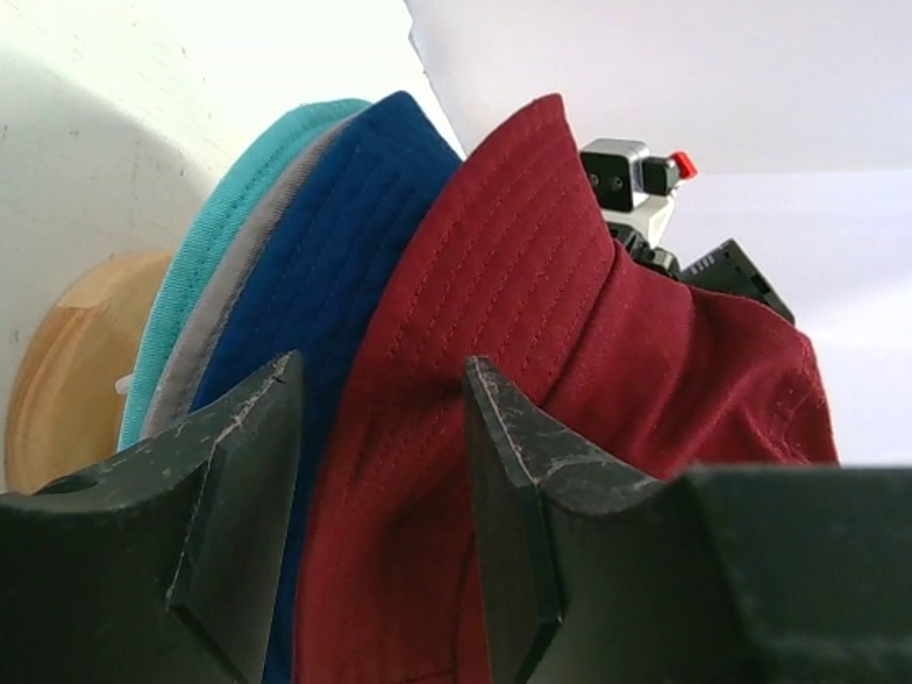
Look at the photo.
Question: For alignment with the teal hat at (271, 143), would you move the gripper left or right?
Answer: Left

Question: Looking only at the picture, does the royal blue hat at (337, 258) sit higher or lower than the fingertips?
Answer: Higher

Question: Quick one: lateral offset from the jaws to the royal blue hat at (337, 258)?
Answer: 1.2 centimeters left

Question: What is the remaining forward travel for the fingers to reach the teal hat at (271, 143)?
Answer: Approximately 5.9 centimeters

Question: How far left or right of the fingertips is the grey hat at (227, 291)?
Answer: 3.6 centimeters left

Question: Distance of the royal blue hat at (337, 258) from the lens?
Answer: Approximately 16.2 centimeters

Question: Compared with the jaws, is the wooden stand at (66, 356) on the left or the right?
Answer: Left

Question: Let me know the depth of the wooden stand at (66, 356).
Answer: Approximately 25.0 centimeters

